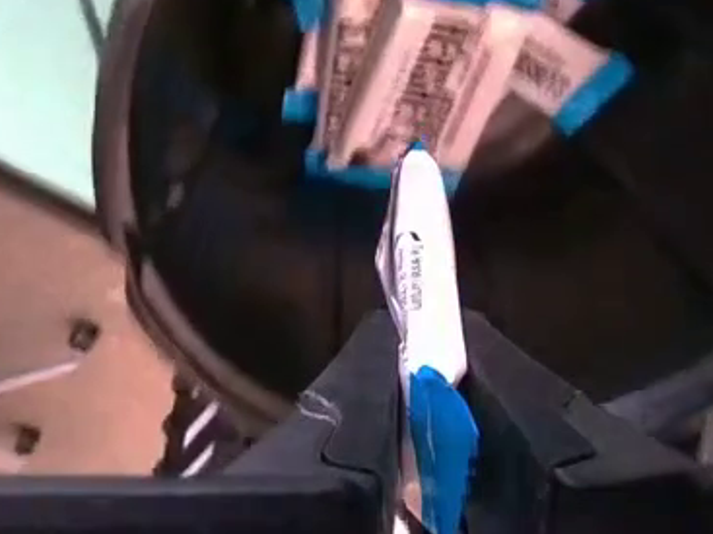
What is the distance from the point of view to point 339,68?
0.739ft

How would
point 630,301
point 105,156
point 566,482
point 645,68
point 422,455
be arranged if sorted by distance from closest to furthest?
point 566,482
point 422,455
point 105,156
point 630,301
point 645,68

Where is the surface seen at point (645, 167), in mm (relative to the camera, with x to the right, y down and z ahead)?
(102, -35, 219)

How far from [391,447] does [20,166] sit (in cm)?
25.2

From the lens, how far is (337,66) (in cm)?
22.5

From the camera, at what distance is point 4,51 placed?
0.774ft

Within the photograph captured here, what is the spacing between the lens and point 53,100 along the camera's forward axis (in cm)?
24.9

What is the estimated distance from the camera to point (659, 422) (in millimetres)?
178

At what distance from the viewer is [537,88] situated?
241mm

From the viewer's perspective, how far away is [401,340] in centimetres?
9.1

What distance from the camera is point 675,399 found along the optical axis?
6.97 inches

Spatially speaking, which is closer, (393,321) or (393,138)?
(393,321)

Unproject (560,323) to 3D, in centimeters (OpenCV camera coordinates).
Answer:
(6.8, 1.9, 21.2)

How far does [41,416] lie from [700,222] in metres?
1.394

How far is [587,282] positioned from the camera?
21.6 centimetres

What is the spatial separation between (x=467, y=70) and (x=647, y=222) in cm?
8.2

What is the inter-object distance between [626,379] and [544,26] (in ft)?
0.410

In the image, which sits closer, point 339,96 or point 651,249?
point 651,249

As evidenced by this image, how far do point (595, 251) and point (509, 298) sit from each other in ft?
0.112

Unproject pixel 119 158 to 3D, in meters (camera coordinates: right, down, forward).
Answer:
(-0.040, -0.019, 0.108)

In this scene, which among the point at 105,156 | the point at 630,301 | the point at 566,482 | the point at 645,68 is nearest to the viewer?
the point at 566,482
